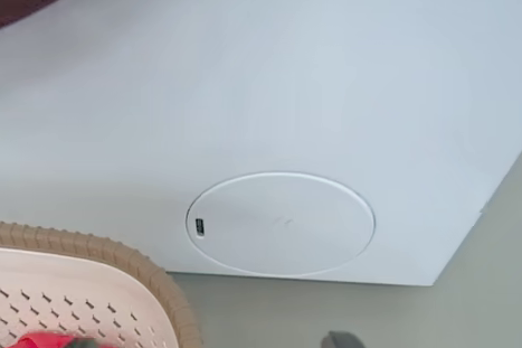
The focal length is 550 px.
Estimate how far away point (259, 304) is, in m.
0.357
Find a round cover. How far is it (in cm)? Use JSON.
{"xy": [280, 223], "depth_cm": 29.6}
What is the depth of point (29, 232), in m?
0.241
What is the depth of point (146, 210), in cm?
30.0
